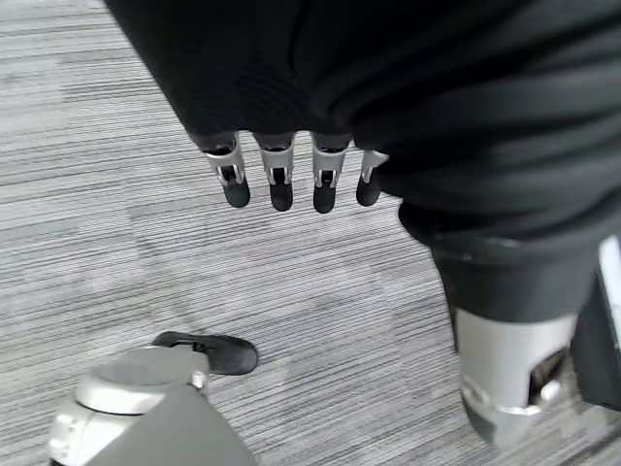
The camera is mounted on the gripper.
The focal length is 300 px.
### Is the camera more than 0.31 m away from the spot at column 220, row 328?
Yes.

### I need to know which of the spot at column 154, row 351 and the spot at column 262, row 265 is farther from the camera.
The spot at column 262, row 265.

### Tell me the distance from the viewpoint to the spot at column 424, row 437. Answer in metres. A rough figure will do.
0.66 m.

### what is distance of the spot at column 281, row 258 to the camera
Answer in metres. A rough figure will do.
0.62 m.

